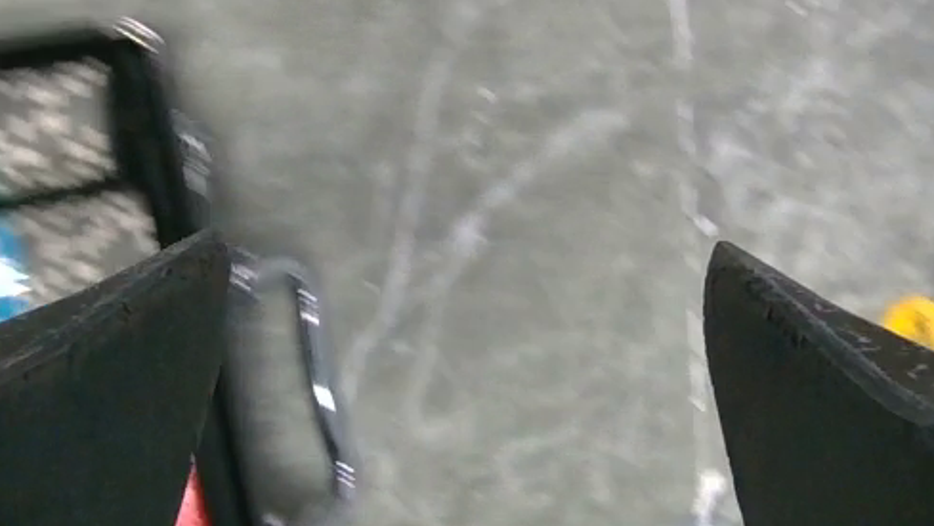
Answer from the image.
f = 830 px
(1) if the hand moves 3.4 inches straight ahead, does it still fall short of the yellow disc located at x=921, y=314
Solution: yes
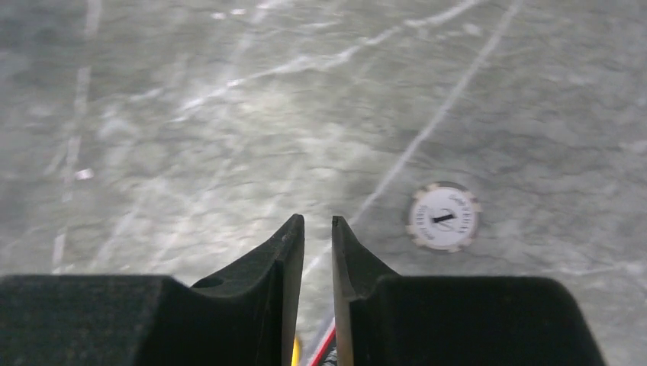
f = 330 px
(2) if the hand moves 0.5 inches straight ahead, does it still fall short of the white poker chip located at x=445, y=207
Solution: yes
